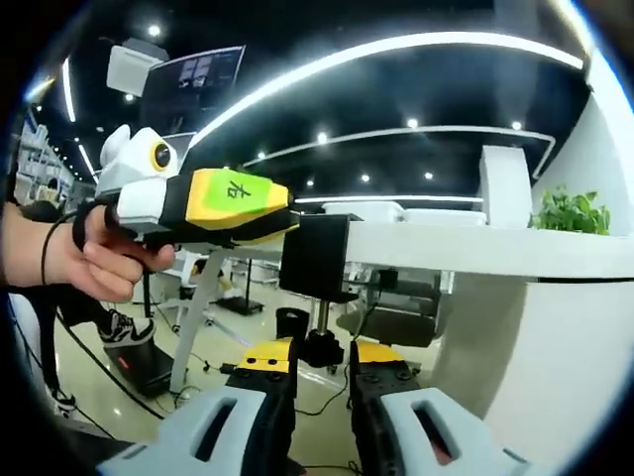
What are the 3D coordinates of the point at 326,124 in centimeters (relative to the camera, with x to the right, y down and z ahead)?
(-0.9, -193.9, 318.1)

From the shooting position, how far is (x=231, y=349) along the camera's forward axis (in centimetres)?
112.0

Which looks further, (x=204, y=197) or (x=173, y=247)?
(x=173, y=247)

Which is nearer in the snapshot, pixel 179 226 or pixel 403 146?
pixel 179 226

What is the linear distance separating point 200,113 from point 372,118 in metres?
2.857

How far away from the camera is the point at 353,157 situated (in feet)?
13.357

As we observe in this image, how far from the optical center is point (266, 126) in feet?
10.961

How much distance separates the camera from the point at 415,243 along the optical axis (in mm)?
102

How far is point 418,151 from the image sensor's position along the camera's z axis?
3.441 meters

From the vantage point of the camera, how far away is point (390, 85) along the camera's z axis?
6.926 feet

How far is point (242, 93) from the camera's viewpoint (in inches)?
95.78

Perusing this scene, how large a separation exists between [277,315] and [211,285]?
0.746 meters

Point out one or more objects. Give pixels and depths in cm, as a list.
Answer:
- black knob (319, 346): 13.0 cm
- black clamp fixture (317, 257): 12.9 cm
- slanted white leg (199, 308): 62.1 cm
- white desk (475, 247): 8.3 cm

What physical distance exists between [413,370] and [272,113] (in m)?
3.813

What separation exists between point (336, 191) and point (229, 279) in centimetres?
412.0

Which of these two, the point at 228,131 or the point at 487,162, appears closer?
the point at 487,162

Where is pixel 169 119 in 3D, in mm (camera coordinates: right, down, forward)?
(-773, -587, 682)

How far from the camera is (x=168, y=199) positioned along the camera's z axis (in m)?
0.081
